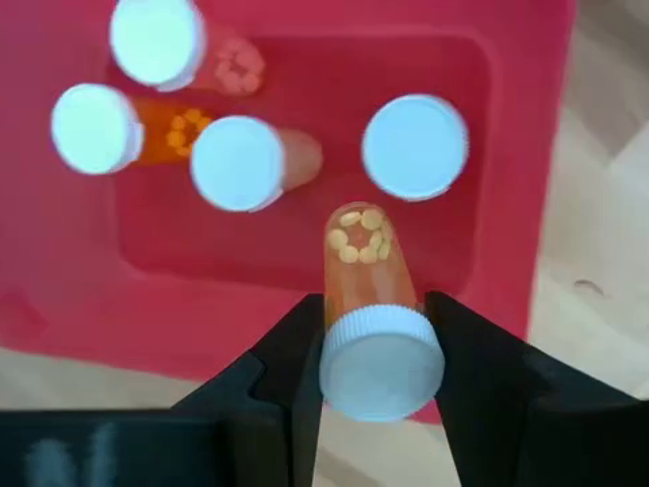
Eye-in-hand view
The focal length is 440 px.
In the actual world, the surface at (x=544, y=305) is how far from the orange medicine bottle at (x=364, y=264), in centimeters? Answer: The distance is about 10.4 centimeters.
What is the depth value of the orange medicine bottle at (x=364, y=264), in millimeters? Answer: Somewhere near 109 millimeters.
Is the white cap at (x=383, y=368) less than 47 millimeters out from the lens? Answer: No.
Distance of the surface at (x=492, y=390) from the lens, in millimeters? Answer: Roughly 68 millimeters.
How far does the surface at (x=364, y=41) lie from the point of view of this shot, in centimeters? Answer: About 16.9 centimeters from the camera.
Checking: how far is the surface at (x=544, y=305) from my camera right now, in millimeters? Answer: Estimated at 174 millimeters.
